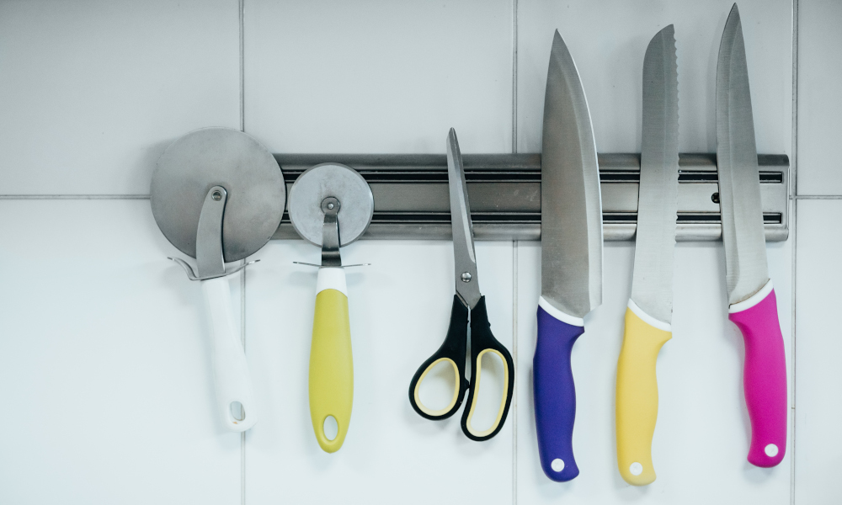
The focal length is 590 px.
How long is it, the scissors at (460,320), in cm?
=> 21.9cm
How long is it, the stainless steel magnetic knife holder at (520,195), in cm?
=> 37.0cm
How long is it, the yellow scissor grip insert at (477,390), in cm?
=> 6.2cm
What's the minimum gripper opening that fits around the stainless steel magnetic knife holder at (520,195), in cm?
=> 6.0cm
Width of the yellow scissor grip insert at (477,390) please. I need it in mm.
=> 25mm
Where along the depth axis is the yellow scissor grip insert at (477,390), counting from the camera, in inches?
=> 16.5in
